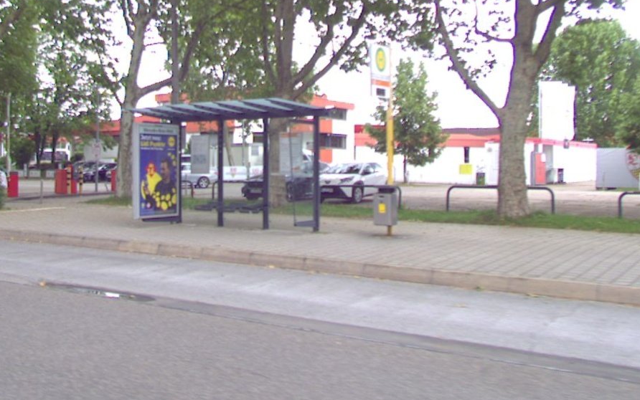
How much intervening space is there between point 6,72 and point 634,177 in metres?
32.0

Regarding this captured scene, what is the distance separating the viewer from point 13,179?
29.5m

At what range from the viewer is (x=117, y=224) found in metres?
16.0

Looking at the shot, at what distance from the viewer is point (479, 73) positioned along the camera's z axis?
69.8 feet

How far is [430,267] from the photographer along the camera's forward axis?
9.97 m

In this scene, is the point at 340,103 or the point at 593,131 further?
the point at 593,131

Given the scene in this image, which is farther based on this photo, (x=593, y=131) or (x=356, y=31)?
(x=593, y=131)

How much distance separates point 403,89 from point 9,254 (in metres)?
32.4

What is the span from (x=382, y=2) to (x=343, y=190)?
704cm

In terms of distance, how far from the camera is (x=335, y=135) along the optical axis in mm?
69261

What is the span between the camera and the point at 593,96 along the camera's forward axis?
76.6m

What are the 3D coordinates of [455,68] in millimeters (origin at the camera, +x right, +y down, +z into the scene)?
(3199, -3114, 17698)

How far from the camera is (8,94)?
35.1 metres

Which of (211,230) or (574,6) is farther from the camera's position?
(574,6)

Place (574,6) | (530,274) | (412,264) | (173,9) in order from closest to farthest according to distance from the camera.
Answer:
(530,274) < (412,264) < (574,6) < (173,9)

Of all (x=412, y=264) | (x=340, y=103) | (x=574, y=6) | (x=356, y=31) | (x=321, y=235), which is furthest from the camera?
(x=340, y=103)

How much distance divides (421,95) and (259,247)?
1245 inches

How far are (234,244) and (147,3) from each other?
18272mm

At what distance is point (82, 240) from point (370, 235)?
5.42m

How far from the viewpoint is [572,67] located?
17.4 meters

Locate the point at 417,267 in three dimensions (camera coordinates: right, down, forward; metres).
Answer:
(1.28, 0.87, 10.10)

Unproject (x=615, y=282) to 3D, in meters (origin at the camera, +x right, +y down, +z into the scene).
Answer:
(3.37, 0.91, 8.93)

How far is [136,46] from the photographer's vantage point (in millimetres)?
25911
